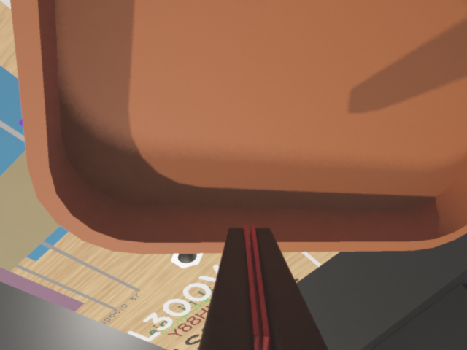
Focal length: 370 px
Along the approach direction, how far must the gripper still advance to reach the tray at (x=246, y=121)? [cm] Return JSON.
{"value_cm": 6.3}
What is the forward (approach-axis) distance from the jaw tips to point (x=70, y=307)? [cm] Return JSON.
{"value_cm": 5.9}
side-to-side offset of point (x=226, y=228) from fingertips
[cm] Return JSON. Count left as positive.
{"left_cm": 0.7}
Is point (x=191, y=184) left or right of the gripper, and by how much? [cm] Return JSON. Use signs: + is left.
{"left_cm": 2.5}
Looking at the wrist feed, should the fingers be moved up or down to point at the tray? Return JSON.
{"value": "up"}
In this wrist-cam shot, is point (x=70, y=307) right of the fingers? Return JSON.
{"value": false}
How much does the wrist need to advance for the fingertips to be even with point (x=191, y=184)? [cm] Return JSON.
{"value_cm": 6.1}
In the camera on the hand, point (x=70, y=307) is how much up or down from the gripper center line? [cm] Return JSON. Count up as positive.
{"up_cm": -9.3}
